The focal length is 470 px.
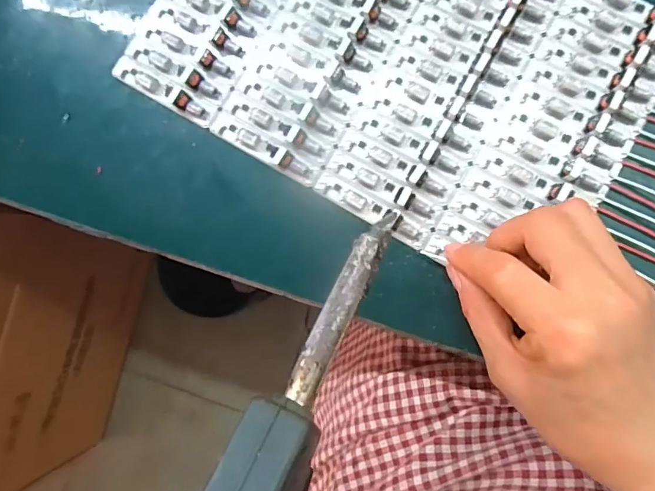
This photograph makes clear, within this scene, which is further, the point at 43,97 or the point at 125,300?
the point at 125,300

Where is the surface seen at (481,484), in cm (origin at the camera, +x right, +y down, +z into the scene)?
(10.5, 16.1, 32.4)

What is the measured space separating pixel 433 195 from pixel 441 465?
0.19 metres

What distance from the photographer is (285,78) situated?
283mm

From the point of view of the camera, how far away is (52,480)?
1022 millimetres

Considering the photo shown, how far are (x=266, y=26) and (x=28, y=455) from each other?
929mm

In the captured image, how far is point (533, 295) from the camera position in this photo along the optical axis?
19.9 cm

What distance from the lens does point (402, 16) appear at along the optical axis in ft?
0.90

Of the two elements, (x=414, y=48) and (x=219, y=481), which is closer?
(x=219, y=481)

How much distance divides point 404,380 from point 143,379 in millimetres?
887

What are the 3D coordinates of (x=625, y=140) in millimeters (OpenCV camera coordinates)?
(171, -60, 254)

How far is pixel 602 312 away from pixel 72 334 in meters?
0.89

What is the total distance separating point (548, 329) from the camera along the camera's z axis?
18.6 cm

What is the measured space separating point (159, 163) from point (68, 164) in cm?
5.8

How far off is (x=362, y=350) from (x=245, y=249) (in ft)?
0.65

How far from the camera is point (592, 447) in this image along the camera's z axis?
0.20 metres

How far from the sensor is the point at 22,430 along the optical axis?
848mm

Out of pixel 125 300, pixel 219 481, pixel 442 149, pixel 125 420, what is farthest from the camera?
pixel 125 420

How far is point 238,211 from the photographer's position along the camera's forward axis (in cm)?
29.2

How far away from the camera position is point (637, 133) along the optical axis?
0.25m

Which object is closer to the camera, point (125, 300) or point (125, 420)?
point (125, 300)

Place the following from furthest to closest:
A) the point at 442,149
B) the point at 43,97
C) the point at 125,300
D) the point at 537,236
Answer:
the point at 125,300 > the point at 43,97 > the point at 442,149 > the point at 537,236

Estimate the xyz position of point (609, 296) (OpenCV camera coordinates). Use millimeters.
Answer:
(115, 21, 185)
